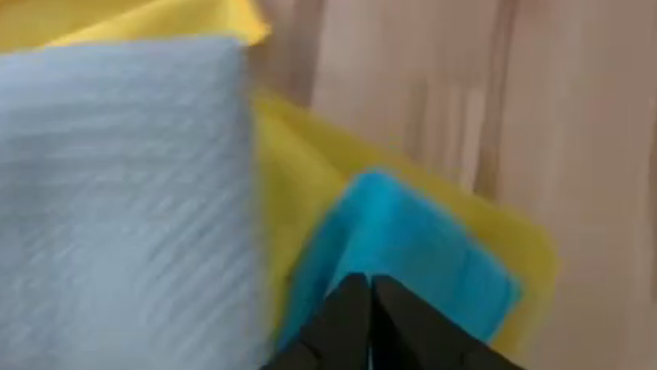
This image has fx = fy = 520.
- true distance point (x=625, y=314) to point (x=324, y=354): 9.7 in
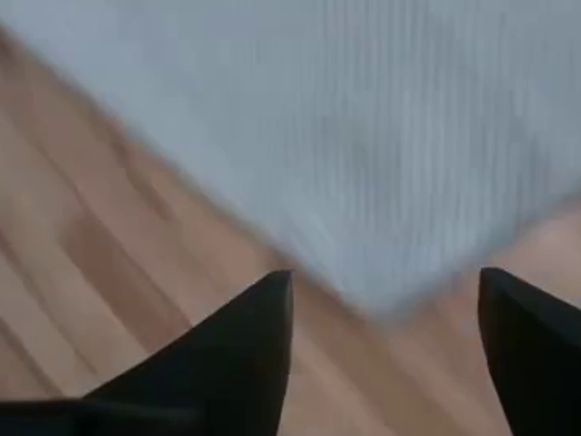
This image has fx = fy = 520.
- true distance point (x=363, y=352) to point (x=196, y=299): 4.0 in
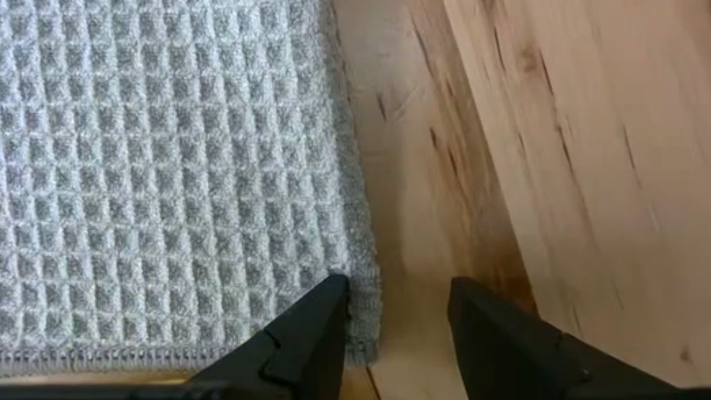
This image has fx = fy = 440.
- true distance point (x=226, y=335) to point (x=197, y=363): 0.4 in
